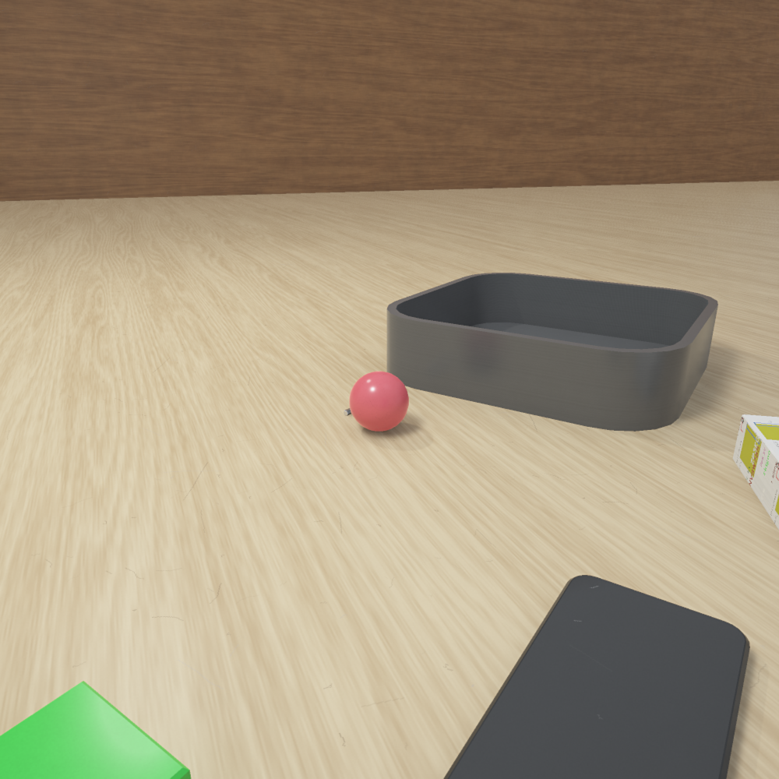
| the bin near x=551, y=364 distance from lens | 43.4 centimetres |
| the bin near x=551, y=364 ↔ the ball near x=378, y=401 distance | 12.3 centimetres |
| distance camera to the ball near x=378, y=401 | 40.3 centimetres |
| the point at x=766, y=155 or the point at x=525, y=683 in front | the point at x=525, y=683 |
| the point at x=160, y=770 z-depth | 15.3 centimetres |
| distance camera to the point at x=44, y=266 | 102.8 centimetres |
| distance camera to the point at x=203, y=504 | 33.9 centimetres |
